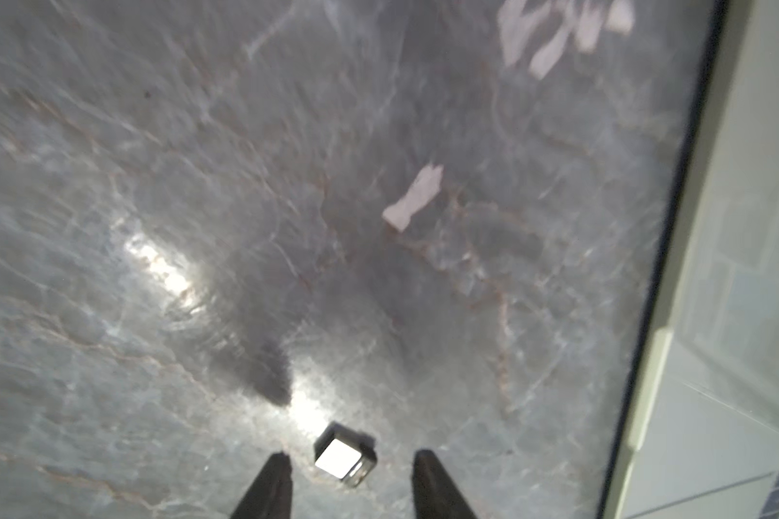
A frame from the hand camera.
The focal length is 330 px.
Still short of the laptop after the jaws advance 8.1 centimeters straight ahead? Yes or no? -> no
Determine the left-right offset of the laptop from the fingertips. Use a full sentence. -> Measured sideways from the fingers, the position of the laptop is 18.1 centimeters right.
